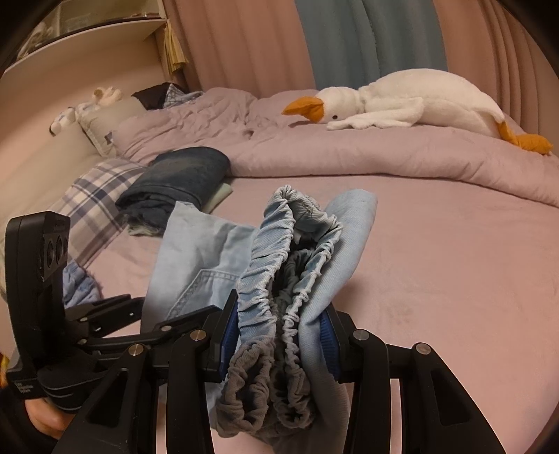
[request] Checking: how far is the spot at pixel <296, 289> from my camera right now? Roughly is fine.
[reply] Approximately 11 centimetres.
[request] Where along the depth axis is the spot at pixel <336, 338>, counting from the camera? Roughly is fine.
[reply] It's 8 centimetres away.
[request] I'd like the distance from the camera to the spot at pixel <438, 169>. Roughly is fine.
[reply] About 26 centimetres.
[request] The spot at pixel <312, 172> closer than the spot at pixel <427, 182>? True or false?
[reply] False
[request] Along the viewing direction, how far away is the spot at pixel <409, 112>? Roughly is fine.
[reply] It's about 33 centimetres away.
